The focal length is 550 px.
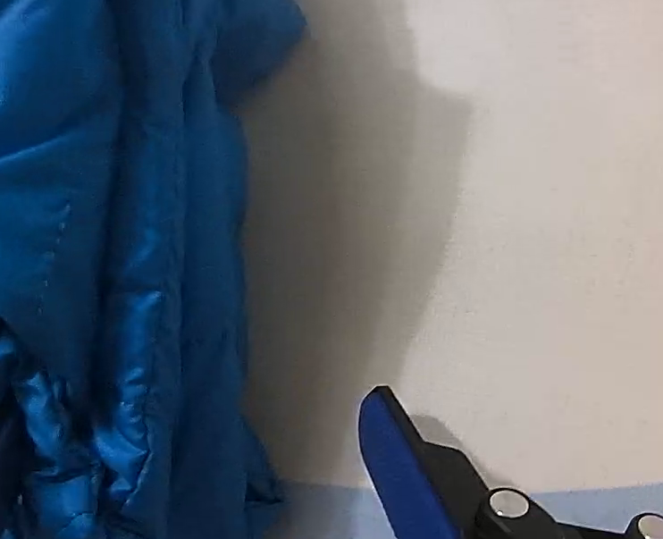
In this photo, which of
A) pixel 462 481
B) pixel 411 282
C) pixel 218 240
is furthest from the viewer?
pixel 411 282

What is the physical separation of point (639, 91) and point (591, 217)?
4.2cm

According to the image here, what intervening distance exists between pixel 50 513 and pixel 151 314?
0.143ft

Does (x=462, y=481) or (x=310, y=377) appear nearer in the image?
(x=462, y=481)

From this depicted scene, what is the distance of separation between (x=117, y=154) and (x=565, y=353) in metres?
0.11

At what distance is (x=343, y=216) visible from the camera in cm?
14.8

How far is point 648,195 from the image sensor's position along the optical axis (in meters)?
0.13

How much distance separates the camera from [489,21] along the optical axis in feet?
0.49

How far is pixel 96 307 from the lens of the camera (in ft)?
0.31

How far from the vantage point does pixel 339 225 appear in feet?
0.48

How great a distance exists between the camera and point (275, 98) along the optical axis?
164 millimetres

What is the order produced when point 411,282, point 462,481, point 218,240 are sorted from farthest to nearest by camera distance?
1. point 411,282
2. point 218,240
3. point 462,481

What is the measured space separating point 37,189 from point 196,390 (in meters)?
0.05

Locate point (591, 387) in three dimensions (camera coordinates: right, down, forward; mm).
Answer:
(64, 28, 121)

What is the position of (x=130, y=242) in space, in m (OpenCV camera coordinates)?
(-0.037, -0.005, 0.095)

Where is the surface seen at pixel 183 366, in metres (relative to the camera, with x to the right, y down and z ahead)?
(-0.030, 0.020, 0.109)

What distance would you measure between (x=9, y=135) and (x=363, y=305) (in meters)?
0.09

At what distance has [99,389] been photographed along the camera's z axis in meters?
0.09

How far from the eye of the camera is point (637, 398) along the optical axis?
0.12 metres

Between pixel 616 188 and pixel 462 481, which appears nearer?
pixel 462 481

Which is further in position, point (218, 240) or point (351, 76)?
point (351, 76)

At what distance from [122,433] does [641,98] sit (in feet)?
0.51

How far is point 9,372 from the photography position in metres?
0.09
